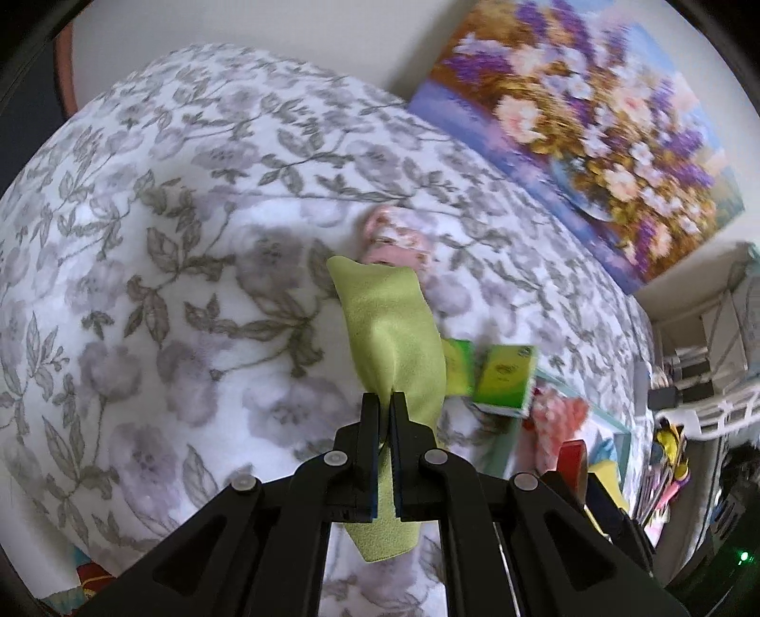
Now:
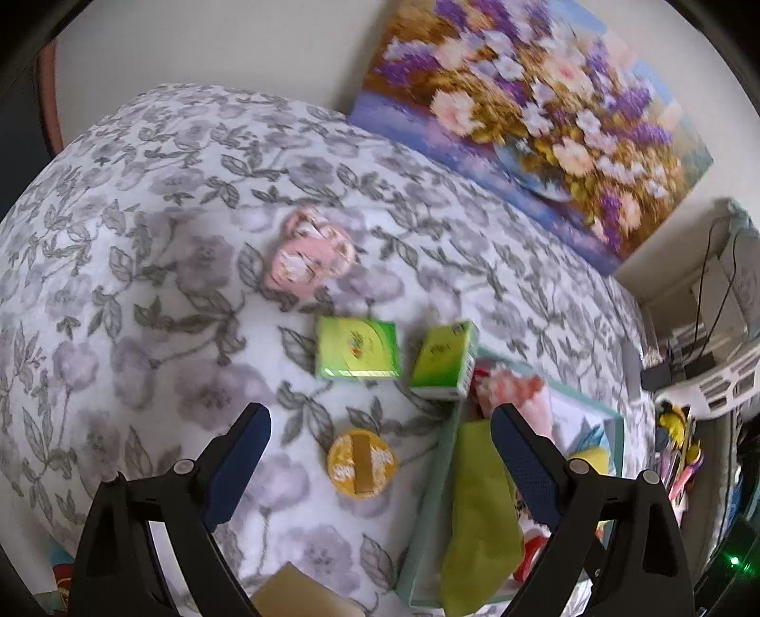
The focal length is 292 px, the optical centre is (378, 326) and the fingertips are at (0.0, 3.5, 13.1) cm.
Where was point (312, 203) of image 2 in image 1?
[384, 201]
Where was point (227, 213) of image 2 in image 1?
[292, 201]
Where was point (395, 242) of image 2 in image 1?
[463, 253]
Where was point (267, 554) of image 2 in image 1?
[338, 562]
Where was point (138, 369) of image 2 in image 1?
[195, 379]
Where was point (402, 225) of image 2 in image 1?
[469, 234]
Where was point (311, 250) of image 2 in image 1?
[395, 259]
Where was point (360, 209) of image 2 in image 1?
[433, 214]
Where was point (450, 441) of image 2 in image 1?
[507, 453]
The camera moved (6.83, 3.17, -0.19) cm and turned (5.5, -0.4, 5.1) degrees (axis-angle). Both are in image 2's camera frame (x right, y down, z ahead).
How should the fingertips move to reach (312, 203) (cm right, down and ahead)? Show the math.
Match in image 1: (384, 201)
Lens distortion: too large to triangulate
Estimated depth ≈ 29.6 cm
Right of the camera ≈ -7.3 cm
Down from the camera ≈ -13.5 cm
Offset = (right, down, depth) - fingertips = (-7.3, -13.5, 29.6) - (0.0, 3.5, 13.1) = (-7.3, -17.0, 16.5) cm
If I closed now, would that point be between the fingertips? no
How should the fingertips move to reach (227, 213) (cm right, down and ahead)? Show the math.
Match in image 1: (292, 201)
Lens distortion: too large to triangulate
Estimated depth ≈ 23.9 cm
Right of the camera ≈ -14.6 cm
Down from the camera ≈ -10.8 cm
Offset = (right, down, depth) - fingertips = (-14.6, -10.8, 23.9) - (0.0, 3.5, 13.1) = (-14.6, -14.3, 10.8) cm
If I closed now, would that point be between the fingertips? no
